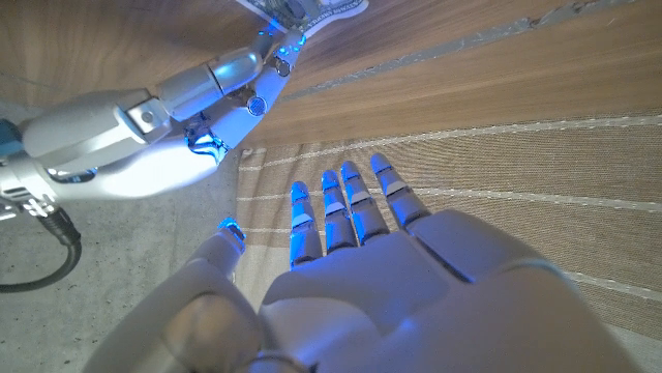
Operator: please estimate depth for the spot at pixel [426, 179]
a) 47.6 cm
b) 69.6 cm
Robot: a
Operator: Of the spot at pixel [311, 182] and the spot at pixel [541, 245], which has the smaller depth?
a) the spot at pixel [311, 182]
b) the spot at pixel [541, 245]
Robot: b
Operator: Depth check: which is nearer the camera, the spot at pixel [471, 193] or the spot at pixel [391, 145]?
a) the spot at pixel [391, 145]
b) the spot at pixel [471, 193]
Robot: b
Operator: The spot at pixel [600, 84] and the spot at pixel [115, 318]: which one is nearer to the camera?
a) the spot at pixel [600, 84]
b) the spot at pixel [115, 318]
Robot: a
